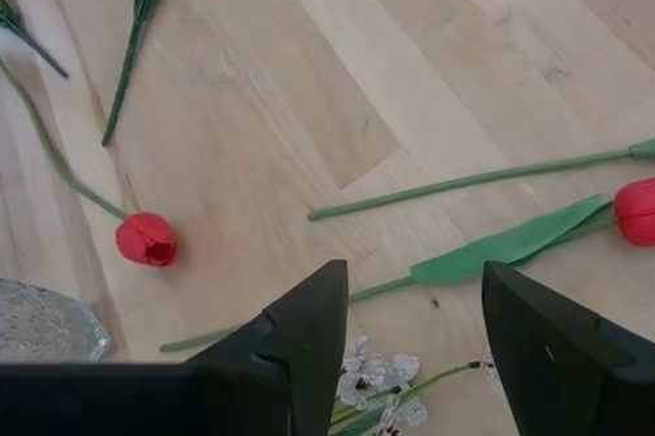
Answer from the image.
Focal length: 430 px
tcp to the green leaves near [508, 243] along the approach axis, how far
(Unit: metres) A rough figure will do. 0.12 metres ahead.
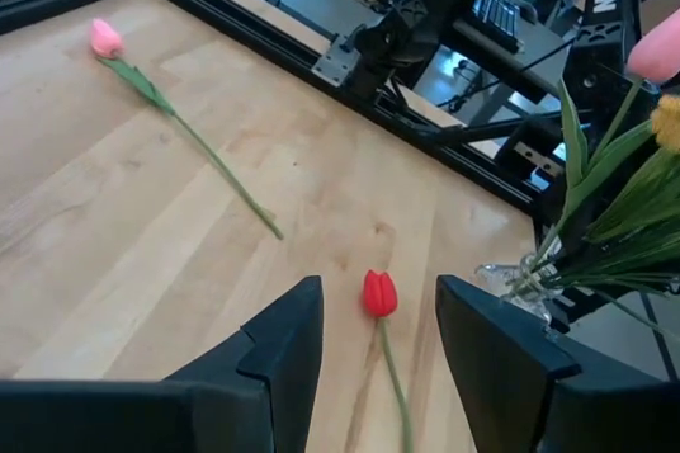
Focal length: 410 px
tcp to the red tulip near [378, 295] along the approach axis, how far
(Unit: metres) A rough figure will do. 0.27 metres ahead.
